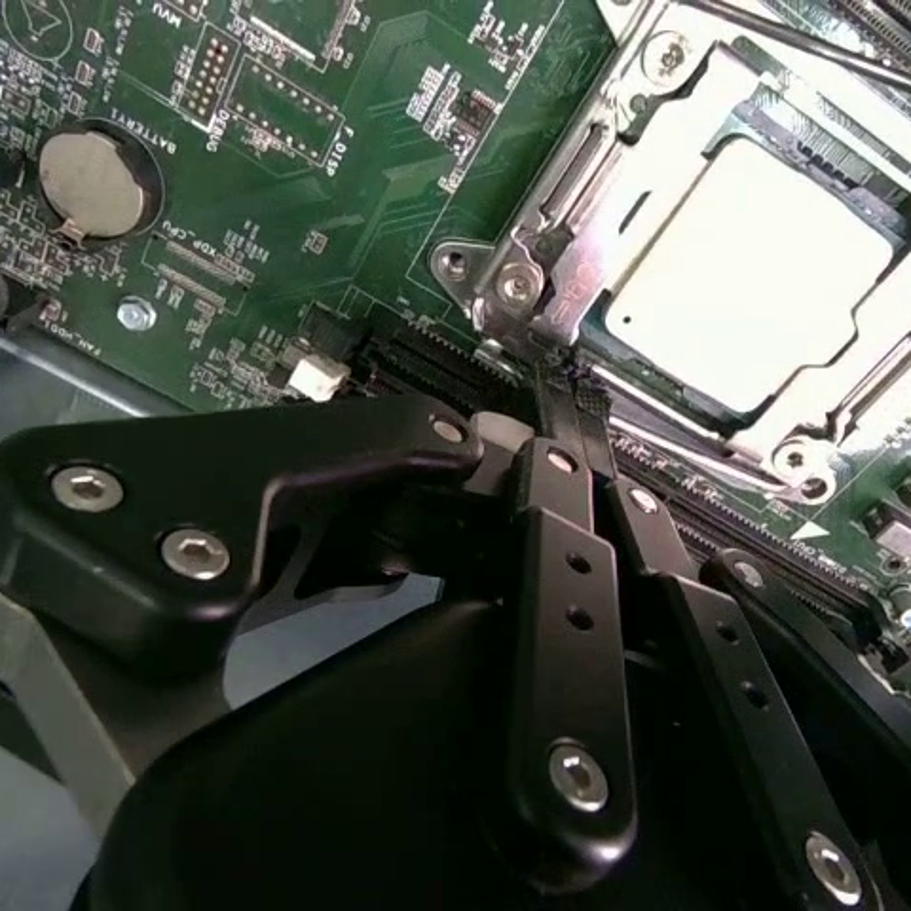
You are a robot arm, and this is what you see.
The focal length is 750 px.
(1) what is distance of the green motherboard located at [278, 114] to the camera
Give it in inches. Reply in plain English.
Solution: The range from the camera to the green motherboard located at [278, 114] is 5.4 in.
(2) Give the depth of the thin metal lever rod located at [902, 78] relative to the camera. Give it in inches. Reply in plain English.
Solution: The estimated depth of the thin metal lever rod located at [902, 78] from the camera is 4.9 in.
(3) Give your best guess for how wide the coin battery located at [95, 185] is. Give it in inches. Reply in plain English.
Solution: To fit around the coin battery located at [95, 185], the fingers should spread 0.9 in.
